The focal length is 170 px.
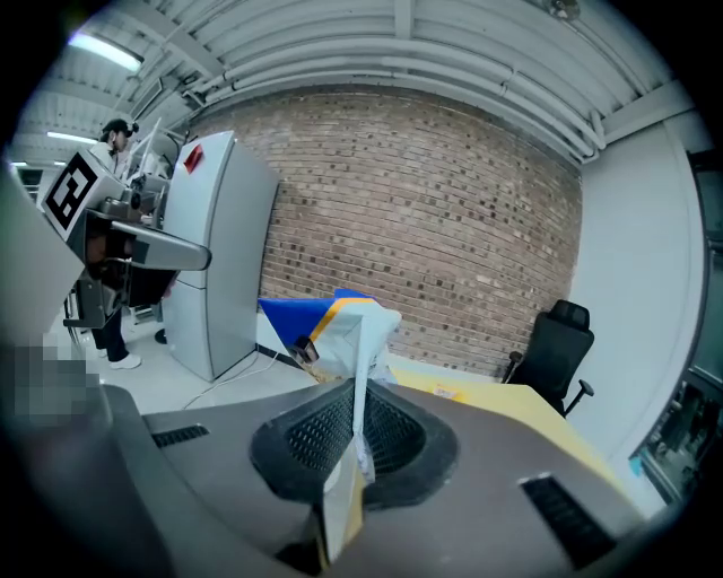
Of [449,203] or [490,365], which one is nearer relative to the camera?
[449,203]

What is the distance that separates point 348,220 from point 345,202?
0.135 m

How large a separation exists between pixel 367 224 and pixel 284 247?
661 mm

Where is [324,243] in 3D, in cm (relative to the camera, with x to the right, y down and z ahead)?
(-26.0, -37.6, 118.1)

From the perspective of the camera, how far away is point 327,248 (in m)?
1.187

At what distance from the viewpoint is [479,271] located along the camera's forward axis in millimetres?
1067

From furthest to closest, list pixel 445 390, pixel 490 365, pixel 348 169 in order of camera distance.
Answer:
pixel 490 365
pixel 348 169
pixel 445 390

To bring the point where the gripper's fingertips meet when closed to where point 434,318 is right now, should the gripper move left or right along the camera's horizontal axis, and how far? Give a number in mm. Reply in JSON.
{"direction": "right", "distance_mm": 538}

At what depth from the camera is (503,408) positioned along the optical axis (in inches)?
12.77

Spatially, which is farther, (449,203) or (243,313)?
(243,313)

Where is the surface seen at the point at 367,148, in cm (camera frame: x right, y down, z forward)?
(4.9, -106.4, 100.7)

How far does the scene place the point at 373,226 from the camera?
111.5cm

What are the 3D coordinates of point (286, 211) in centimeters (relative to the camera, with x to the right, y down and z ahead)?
(-57.3, -64.7, 117.5)

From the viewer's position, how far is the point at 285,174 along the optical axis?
1118 mm

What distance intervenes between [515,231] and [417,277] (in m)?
0.853

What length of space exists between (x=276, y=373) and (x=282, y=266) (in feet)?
2.774

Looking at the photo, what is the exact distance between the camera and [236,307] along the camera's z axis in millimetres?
1052

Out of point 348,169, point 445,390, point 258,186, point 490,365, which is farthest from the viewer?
point 490,365

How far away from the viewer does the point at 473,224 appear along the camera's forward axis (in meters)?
1.013

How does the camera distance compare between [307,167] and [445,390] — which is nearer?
[445,390]

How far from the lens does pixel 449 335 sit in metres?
1.182

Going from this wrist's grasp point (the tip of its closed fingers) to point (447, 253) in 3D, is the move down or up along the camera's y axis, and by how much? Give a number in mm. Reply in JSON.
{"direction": "up", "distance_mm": 343}

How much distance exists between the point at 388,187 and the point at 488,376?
171.4cm

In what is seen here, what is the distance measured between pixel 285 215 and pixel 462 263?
1354mm

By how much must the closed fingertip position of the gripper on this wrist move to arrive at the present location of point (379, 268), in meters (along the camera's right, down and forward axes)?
(0.131, -0.243, 1.056)

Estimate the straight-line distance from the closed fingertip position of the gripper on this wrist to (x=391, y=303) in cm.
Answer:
111.2

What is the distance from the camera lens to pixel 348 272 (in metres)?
1.198
